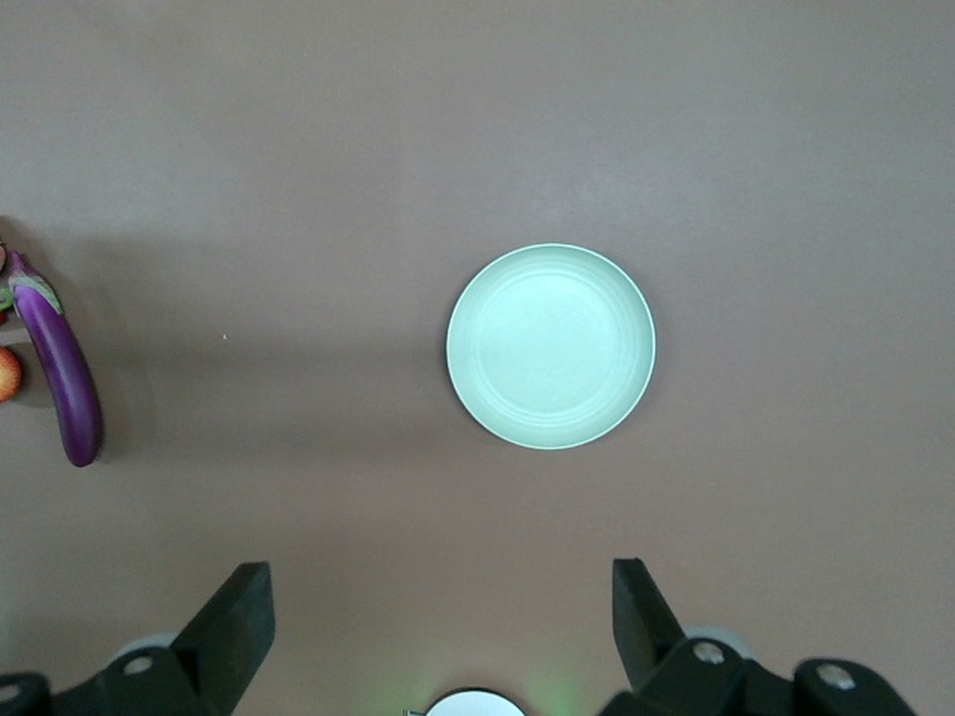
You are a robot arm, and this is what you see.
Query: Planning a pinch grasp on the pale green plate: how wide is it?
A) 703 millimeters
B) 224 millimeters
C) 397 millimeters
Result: B
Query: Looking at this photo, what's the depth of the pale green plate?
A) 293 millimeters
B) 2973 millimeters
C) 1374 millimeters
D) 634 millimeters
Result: D
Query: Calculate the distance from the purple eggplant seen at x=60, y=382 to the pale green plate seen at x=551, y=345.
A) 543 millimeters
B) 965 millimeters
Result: A
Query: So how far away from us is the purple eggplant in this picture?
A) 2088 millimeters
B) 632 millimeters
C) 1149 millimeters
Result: B
